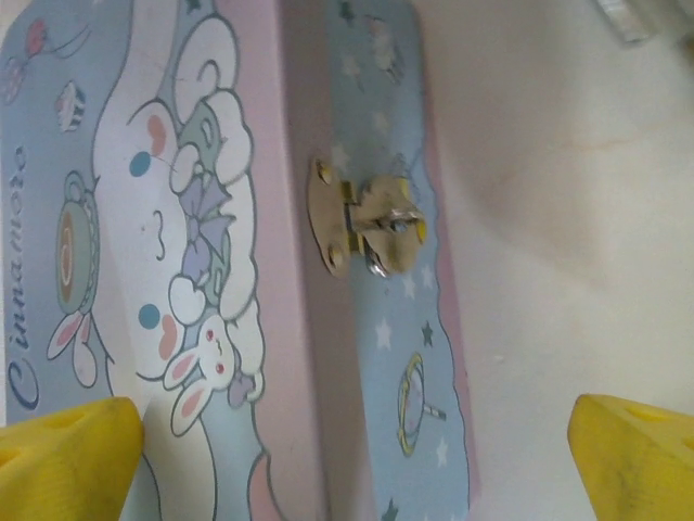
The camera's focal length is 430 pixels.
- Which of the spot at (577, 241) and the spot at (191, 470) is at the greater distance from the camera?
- the spot at (577, 241)
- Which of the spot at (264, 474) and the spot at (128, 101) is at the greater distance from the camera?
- the spot at (128, 101)
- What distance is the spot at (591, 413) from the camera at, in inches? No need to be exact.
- 3 inches
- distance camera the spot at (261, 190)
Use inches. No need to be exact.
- 3 inches
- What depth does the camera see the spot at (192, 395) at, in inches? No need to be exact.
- 3 inches
